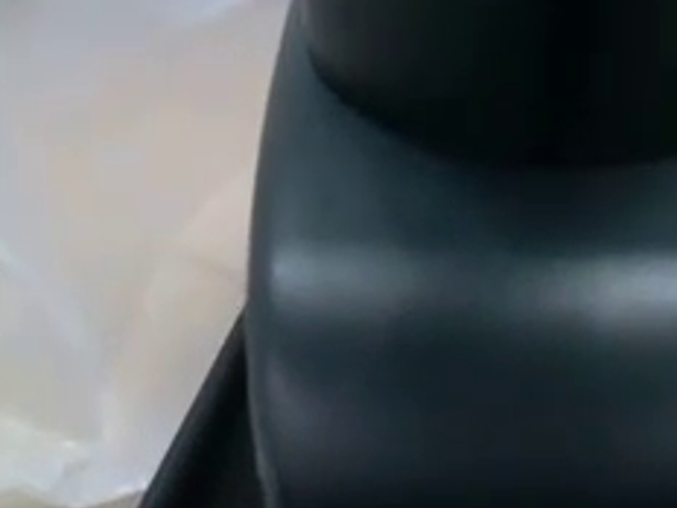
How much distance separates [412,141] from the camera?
0.200 ft

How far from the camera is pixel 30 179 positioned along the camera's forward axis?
0.487 ft

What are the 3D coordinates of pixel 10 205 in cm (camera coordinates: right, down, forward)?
(-4.8, -0.7, 14.7)

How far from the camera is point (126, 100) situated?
0.16 metres

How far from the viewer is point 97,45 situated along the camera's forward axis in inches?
5.96

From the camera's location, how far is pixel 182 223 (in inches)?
6.84

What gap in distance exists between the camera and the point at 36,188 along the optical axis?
5.90 inches

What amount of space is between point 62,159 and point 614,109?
0.370 ft

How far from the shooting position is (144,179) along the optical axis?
0.545 ft

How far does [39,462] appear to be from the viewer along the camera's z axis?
15.2 cm

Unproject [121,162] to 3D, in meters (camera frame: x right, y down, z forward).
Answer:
(-0.035, -0.015, 0.161)

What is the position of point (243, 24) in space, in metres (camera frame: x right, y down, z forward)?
(-0.016, -0.039, 0.170)

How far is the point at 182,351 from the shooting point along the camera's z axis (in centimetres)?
17.0
